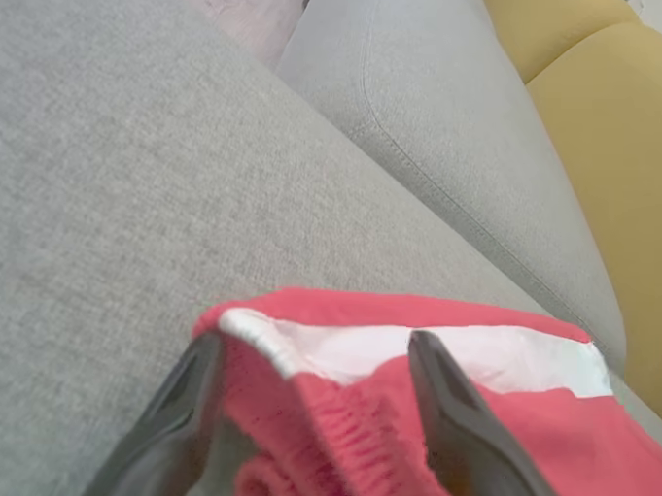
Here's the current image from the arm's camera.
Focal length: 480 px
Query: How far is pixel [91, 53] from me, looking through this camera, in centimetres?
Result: Close to 16.1 cm.
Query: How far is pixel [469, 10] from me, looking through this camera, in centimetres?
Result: Close to 119.0 cm.
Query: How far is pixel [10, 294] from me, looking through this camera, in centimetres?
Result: Close to 9.6 cm.
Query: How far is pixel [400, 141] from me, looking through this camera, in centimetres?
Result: Close to 47.2 cm.
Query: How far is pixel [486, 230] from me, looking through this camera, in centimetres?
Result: Close to 51.2 cm.
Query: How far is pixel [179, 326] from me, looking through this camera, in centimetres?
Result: Close to 11.9 cm.
